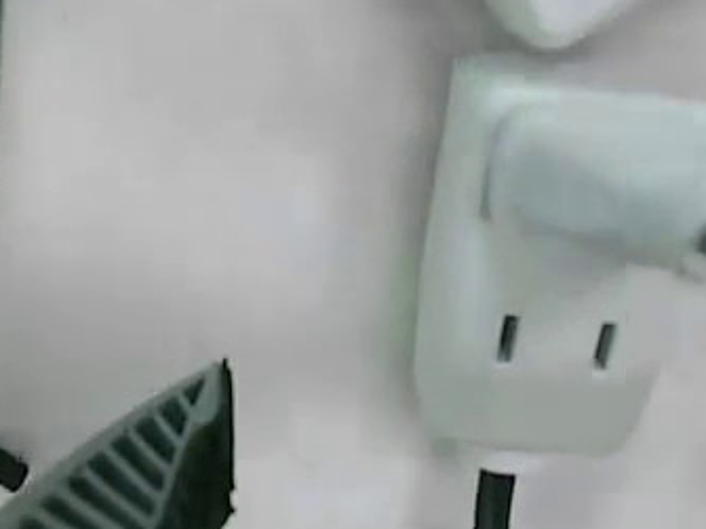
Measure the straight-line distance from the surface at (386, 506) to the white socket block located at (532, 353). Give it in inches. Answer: 1.7 inches
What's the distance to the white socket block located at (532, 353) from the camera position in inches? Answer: 5.0 inches
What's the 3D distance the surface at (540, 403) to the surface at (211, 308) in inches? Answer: 1.9 inches
